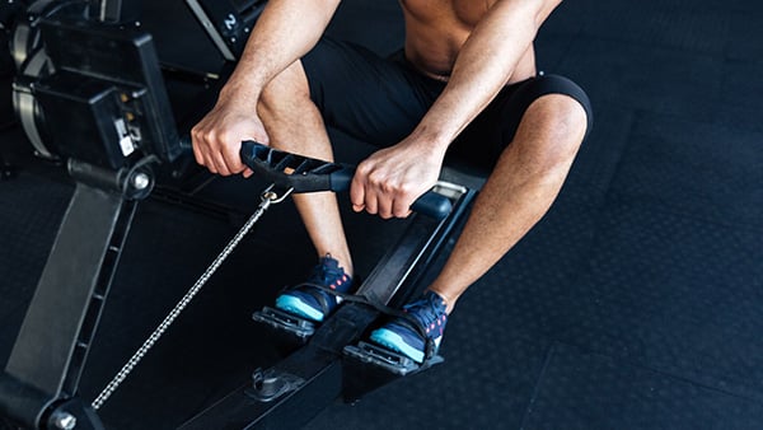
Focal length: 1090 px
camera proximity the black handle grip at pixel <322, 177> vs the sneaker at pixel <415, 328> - the black handle grip
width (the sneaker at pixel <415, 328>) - 0.12 m
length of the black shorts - 0.64 m
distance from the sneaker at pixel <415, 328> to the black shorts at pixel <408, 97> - 0.53 m
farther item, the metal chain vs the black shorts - the black shorts
